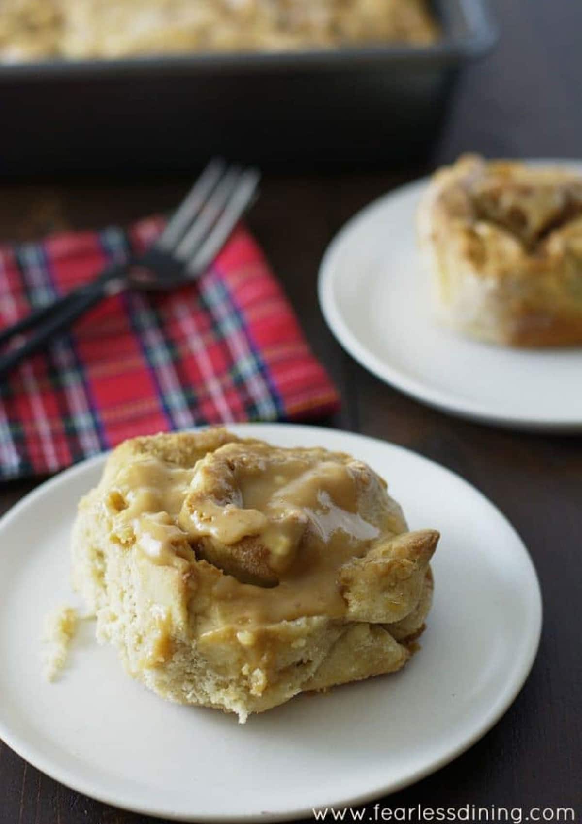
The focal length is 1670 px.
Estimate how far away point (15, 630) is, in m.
0.395
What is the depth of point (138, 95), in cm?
58.6
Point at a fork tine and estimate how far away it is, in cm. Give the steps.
Pixel: (225, 222)
Endpoints: (193, 274), (258, 170)
Size in the image = sqrt((258 - 193)^2 + (274 - 170)^2) = 123 px
Physical size: about 4.3 cm
Depth = focal length * physical size / size in the image = 1670 * 4.3 / 123 = 58.4 cm
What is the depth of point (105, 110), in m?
0.591
